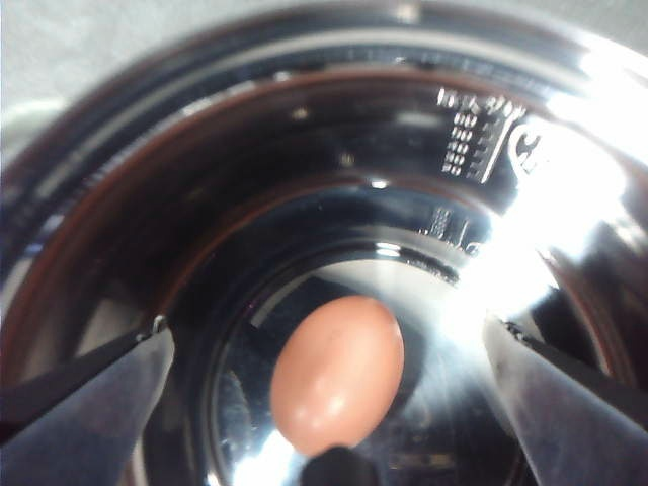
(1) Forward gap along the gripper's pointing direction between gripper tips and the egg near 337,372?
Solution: About 0.7 centimeters
